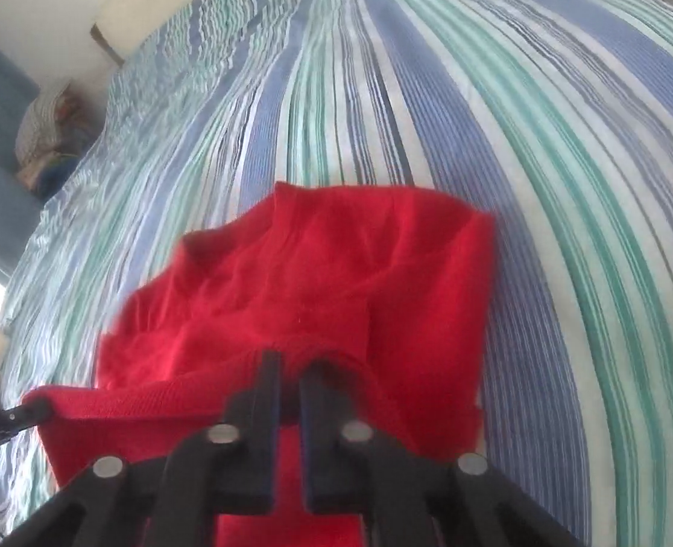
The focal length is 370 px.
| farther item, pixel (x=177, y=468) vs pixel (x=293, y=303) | pixel (x=293, y=303) |
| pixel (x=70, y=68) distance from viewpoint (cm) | 157.3 |
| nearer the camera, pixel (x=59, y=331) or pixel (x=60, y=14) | pixel (x=59, y=331) |
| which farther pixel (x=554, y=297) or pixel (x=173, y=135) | pixel (x=173, y=135) |
